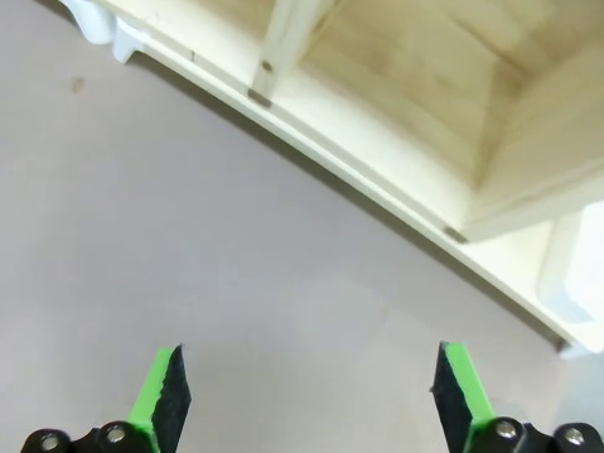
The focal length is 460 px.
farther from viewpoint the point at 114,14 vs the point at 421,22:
The point at 421,22
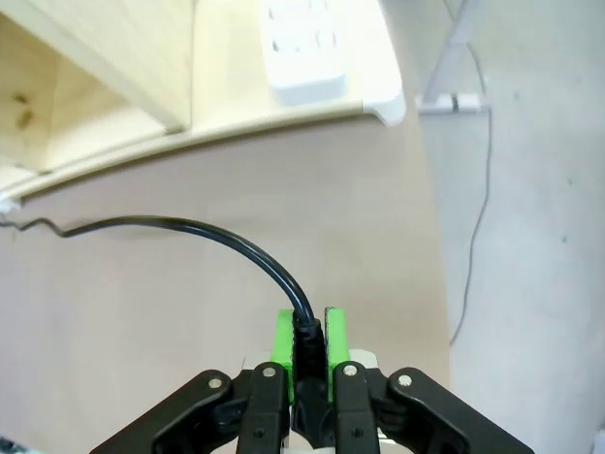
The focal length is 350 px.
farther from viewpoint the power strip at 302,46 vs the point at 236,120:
The point at 236,120
